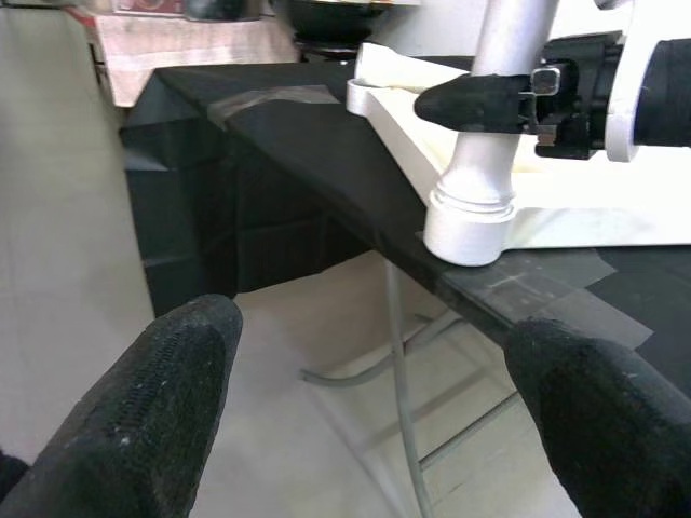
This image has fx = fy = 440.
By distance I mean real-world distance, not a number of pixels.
I'm wondering how far the spot at pixel <307, 477> is from the spot at pixel <608, 52>. Spell it out. eight hundred fifty-five millimetres
What distance is the spot at pixel <209, 121> from the camera at? Spell it out. five hundred thirty-nine millimetres
Find the depth of the spot at pixel <638, 308>. Spell it out. two hundred seventy-four millimetres
Which of the spot at pixel <608, 52> or the spot at pixel <385, 448> is the shorter distance from the camera? the spot at pixel <608, 52>
Depth of the spot at pixel <187, 480> from the viewer? Spell it out. seventy millimetres
Could you estimate how far the spot at pixel <307, 477> is from the camera? Spell it out. eight hundred fifty-two millimetres
Give me the depth of the spot at pixel <515, 363>. Spell it out. ninety-eight millimetres
